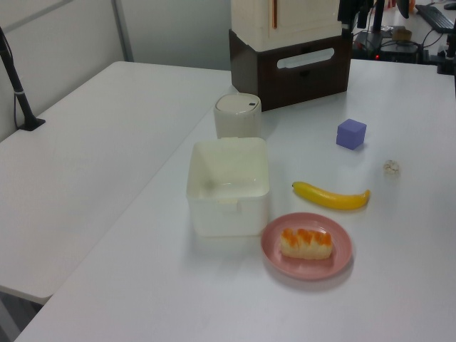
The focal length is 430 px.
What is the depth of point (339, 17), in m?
0.993
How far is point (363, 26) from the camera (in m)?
1.089
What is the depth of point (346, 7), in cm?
97.5
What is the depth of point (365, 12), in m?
1.071
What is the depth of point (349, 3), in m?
0.968
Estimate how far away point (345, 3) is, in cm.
97.3
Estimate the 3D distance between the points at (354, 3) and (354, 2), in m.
0.004
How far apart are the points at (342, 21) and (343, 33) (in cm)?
3.5
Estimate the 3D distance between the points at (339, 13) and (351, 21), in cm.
3.7
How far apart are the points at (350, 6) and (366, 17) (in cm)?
12.0
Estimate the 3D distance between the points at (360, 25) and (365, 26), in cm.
1.3
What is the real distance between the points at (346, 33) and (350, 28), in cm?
1.5
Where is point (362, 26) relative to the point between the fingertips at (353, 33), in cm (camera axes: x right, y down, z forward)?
2.8, -2.5, 2.3
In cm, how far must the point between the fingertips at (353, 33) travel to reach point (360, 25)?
4.5
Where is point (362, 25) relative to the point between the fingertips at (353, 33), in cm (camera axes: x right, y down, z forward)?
2.8, -2.8, 2.2
